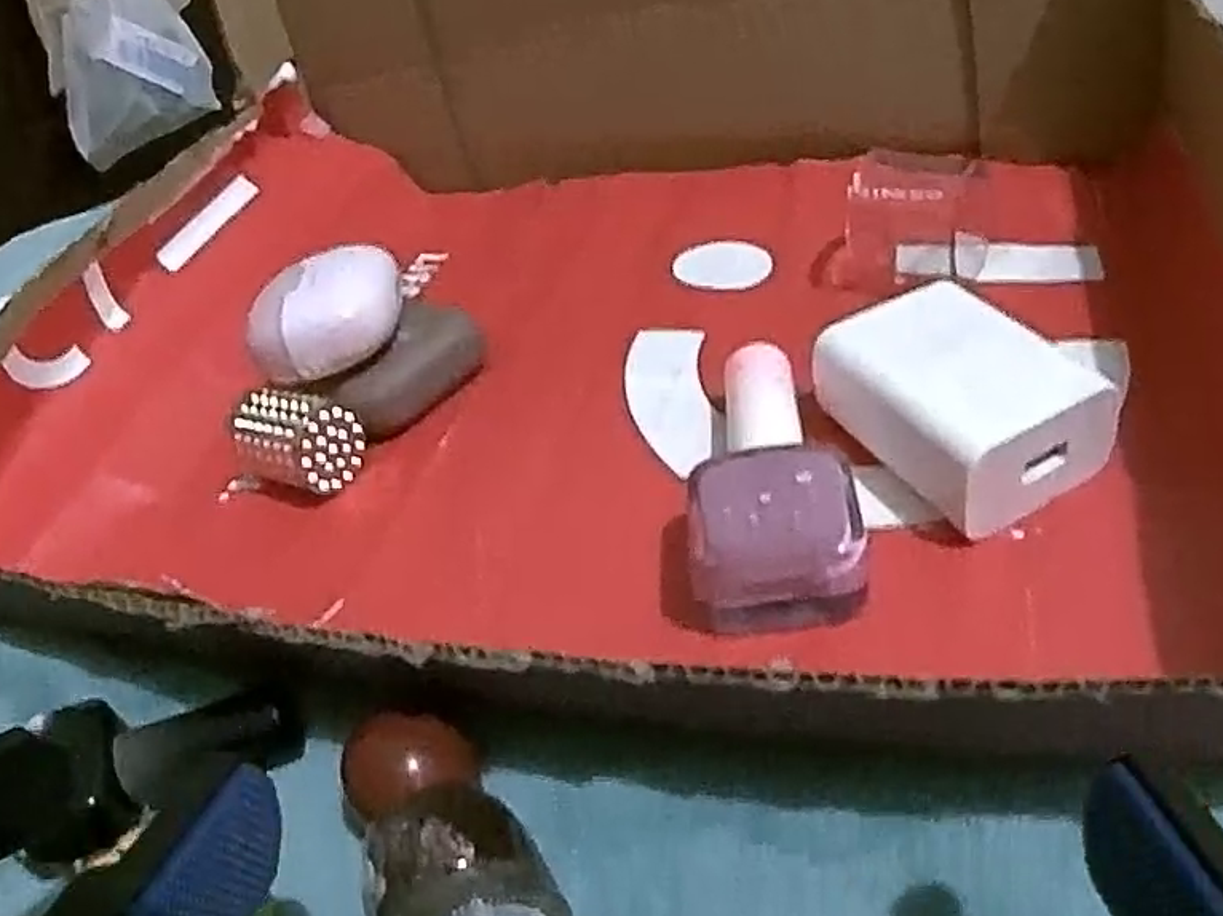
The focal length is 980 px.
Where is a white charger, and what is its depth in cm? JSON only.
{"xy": [990, 420], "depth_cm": 19.2}
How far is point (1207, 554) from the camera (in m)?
0.18
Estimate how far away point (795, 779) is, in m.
0.17
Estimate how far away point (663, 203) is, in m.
0.35
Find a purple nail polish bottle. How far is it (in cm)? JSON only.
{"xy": [776, 543], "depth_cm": 18.4}
